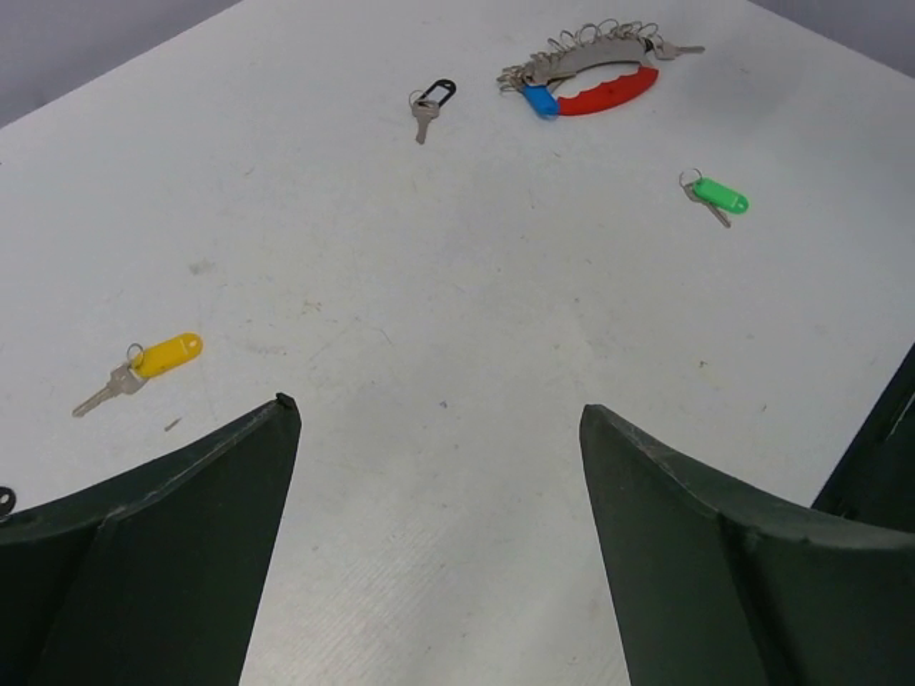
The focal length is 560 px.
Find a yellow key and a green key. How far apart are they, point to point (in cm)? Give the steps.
Yellow key: pixel (166, 356), depth ~ 40.1 cm
Green key: pixel (706, 189), depth ~ 47.7 cm
Difference in the image plane ~ 44.5 cm
Depth difference = 47.7 - 40.1 = 7.6 cm
Straight-line distance = sqrt(difference in the image plane**2 + depth difference**2) = sqrt(44.5**2 + 7.6**2) = 45.1 cm
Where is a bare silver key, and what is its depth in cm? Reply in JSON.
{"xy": [125, 382], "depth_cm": 39.4}
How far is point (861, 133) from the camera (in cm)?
51.6
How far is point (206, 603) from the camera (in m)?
0.098
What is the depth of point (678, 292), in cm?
43.3
